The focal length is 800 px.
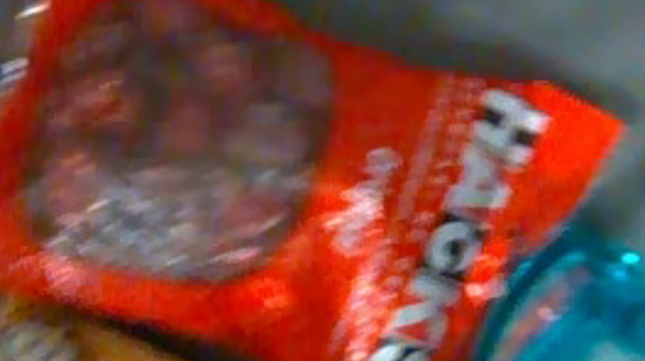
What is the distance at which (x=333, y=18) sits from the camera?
0.792ft

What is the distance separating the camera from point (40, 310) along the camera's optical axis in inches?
9.35

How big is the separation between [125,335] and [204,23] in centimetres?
9.1

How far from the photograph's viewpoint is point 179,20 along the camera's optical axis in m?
0.229

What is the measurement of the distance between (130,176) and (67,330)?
48 mm

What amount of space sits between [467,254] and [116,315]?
0.099 metres

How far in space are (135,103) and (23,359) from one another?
75 mm

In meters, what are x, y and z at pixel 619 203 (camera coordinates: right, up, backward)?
(0.087, -0.007, -0.223)

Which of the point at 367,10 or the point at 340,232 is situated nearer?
the point at 340,232

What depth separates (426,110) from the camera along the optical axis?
21.1 cm

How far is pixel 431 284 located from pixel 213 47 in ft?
0.286

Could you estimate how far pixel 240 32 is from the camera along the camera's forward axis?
226mm

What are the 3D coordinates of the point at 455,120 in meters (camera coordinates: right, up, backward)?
(0.036, 0.016, -0.210)

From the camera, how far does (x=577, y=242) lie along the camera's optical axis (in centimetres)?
21.5

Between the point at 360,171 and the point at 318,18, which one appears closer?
the point at 360,171

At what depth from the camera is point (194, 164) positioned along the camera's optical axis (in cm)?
22.1

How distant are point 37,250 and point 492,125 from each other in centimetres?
12.4

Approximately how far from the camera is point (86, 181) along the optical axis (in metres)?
0.224

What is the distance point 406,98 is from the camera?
213 mm

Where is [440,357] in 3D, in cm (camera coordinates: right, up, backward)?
(3.2, -4.8, -21.2)
